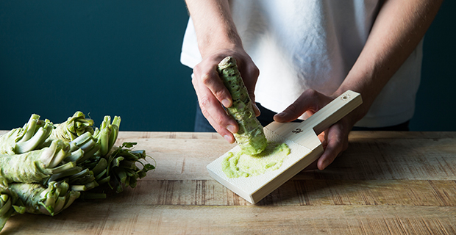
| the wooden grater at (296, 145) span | 22 centimeters |
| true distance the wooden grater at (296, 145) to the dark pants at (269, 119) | 24 centimeters |
